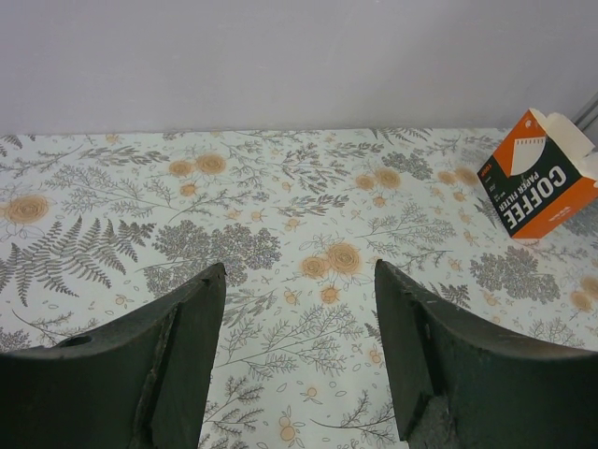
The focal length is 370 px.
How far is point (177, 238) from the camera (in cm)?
42.1
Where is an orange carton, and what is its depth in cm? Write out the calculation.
Location: (538, 178)
Edges: (509, 134), (570, 215)
Apparent size = sqrt((570 - 509)^2 + (215 - 134)^2) = 101 px
Real size: about 14.2 cm
Depth = focal length * real size / apparent size = 370 * 14.2 / 101 = 52.0 cm
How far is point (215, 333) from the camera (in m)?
0.131
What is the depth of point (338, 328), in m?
0.396
